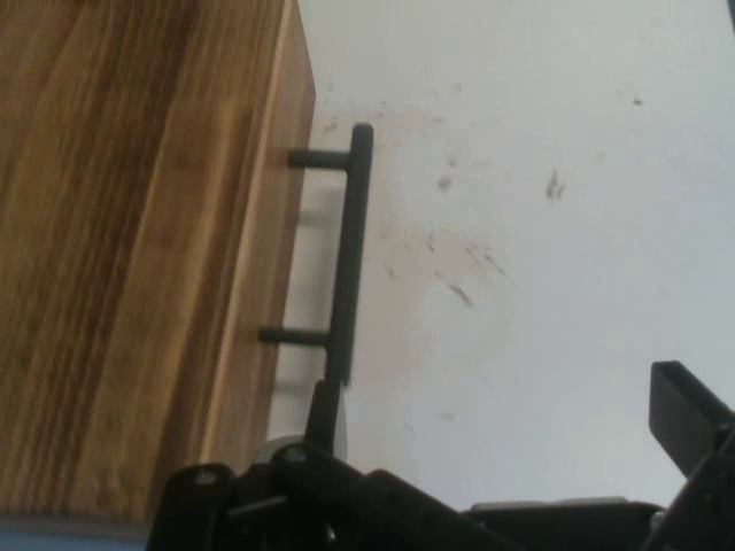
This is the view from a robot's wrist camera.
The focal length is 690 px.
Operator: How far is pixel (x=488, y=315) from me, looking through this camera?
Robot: The camera is 18.7 in from pixel (x=488, y=315).
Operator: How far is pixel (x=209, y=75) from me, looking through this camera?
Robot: The camera is 15.8 in from pixel (x=209, y=75).
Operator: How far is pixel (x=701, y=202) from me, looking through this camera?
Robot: The camera is 19.8 in from pixel (x=701, y=202).
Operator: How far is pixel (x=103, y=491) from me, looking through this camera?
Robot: The camera is 11.8 in from pixel (x=103, y=491).
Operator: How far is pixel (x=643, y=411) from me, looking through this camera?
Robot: The camera is 17.3 in from pixel (x=643, y=411).
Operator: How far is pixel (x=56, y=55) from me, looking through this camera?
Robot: The camera is 16.2 in from pixel (x=56, y=55).
